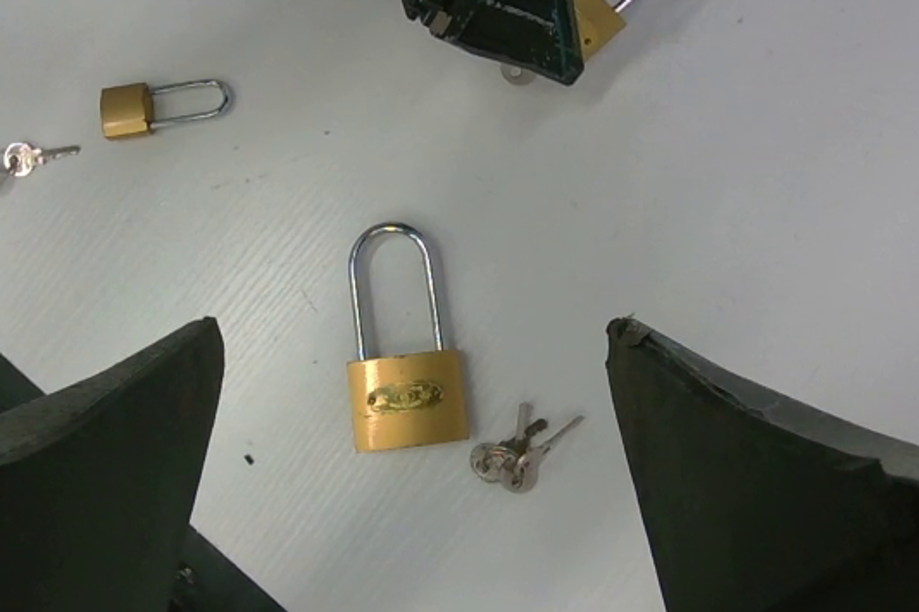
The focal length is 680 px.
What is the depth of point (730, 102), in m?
0.35
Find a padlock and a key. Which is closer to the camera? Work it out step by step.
Padlock: at (409, 400), depth ≈ 33.0 cm
Key: at (26, 157), depth ≈ 39.1 cm
Depths: 33.0 < 39.1
Answer: padlock
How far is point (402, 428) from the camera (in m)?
0.33
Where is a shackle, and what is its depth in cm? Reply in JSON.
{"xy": [375, 231], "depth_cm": 35.9}
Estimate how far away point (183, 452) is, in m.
0.12
